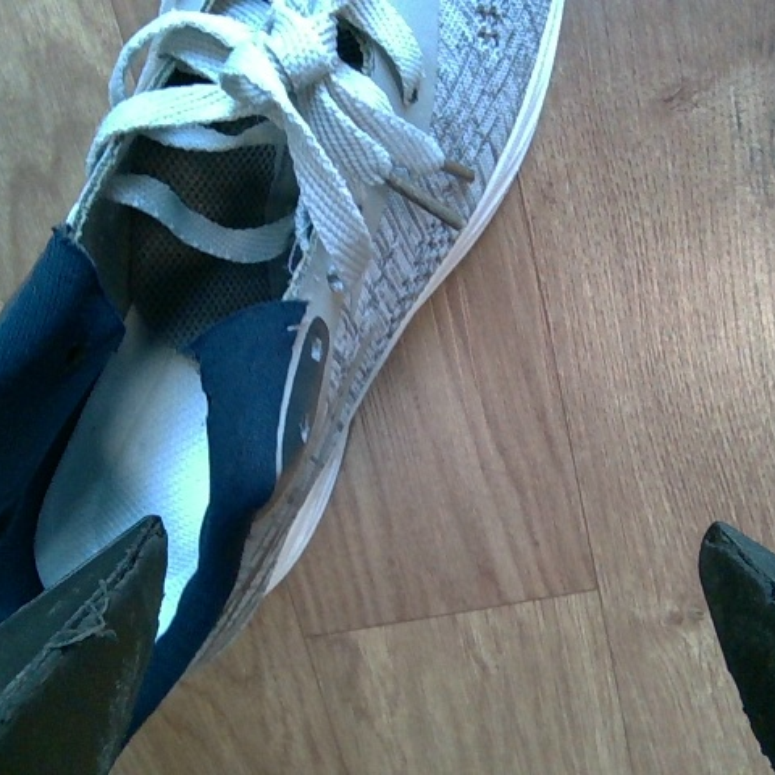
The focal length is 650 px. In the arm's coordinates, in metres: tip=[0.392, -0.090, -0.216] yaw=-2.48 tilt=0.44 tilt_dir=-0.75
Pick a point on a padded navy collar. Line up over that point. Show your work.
Padded navy collar: at (28, 389)
Going straight down, the gripper lands at: (429, 434)
Error right in the picture ≈ -0.068 m
Error up in the picture ≈ 0.021 m
Picture right, in the arm's axes = (cos(yaw), sin(yaw)) = (cos(-2.48), sin(-2.48)) = (-0.789, -0.614)
Picture up, in the arm's axes = (-sin(yaw), cos(yaw)) = (0.614, -0.789)
Move = error right × picture right + error up × picture up = -0.068 × (-0.789, -0.614) + 0.021 × (0.614, -0.789) = (0.067, 0.025) m
Goal = tip + move = (0.392, -0.090) + (0.067, 0.025) = (0.459, -0.065) m
Length of the move = √(0.067² + 0.025²) = 0.072 m
Lined up already (within 0.02 m)? 0.072 ≥ 0.02, so no
